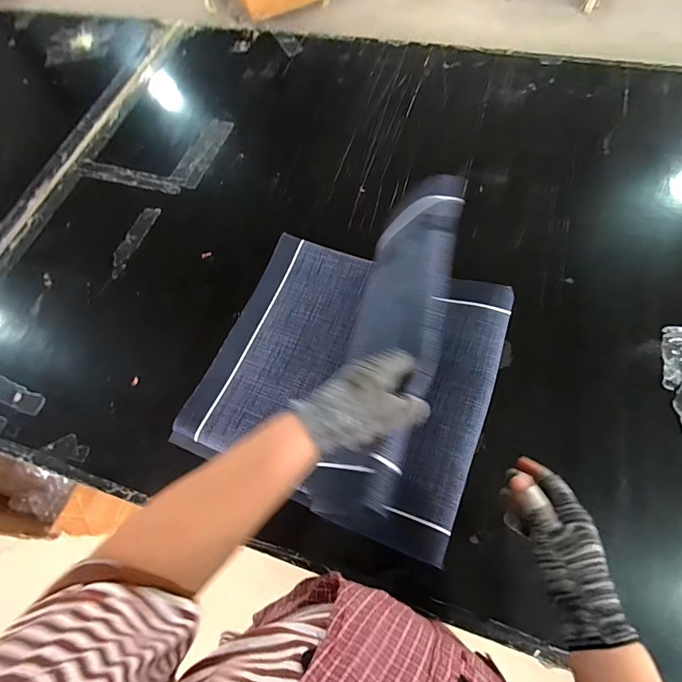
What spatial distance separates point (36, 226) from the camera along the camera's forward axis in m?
0.834

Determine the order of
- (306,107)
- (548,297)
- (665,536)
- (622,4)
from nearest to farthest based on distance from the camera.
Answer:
(665,536) < (548,297) < (306,107) < (622,4)

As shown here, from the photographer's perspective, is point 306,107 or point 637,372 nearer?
point 637,372

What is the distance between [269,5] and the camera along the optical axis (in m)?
1.889

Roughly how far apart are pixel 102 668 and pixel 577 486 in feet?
1.870

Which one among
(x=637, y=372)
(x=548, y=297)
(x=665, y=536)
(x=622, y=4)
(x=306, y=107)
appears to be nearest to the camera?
(x=665, y=536)

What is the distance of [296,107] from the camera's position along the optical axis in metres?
0.886

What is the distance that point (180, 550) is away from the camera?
1.081 feet

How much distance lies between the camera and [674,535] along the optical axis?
526mm

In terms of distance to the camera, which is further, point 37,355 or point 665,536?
point 37,355

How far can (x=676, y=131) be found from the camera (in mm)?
780

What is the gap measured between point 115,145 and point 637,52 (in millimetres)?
2282

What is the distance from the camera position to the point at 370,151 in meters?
0.838

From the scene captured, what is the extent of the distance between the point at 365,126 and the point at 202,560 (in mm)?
856

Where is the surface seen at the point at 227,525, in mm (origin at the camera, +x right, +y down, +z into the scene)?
(-101, 164, 353)

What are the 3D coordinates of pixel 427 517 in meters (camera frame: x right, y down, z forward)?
(0.114, 0.232, 0.524)

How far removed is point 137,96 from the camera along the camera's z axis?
958mm

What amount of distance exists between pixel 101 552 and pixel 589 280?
765 mm

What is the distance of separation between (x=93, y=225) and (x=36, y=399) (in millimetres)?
366

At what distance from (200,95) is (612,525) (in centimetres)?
115.8

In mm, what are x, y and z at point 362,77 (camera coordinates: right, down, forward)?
(48, -602, 910)

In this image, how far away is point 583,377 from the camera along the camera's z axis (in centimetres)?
60.9

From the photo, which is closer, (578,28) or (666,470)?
(666,470)
